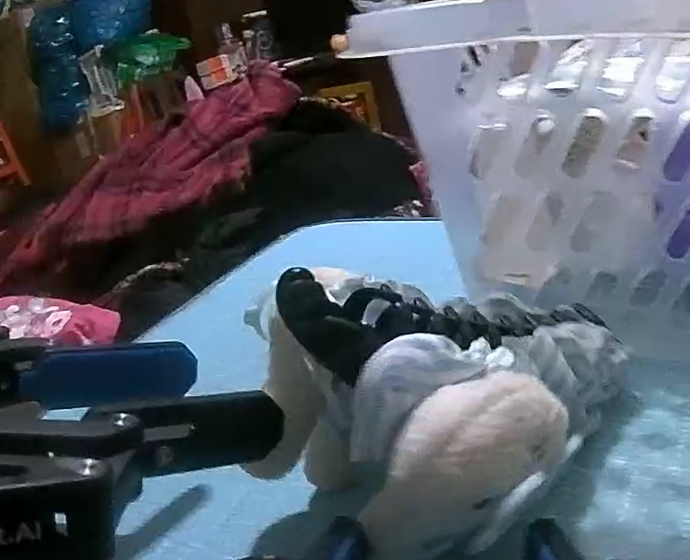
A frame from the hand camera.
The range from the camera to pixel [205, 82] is 300 cm.
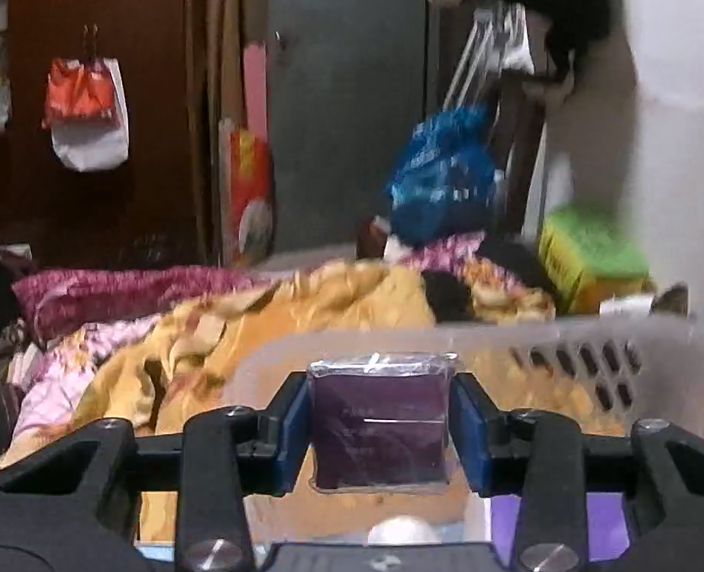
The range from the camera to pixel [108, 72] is 191 cm.
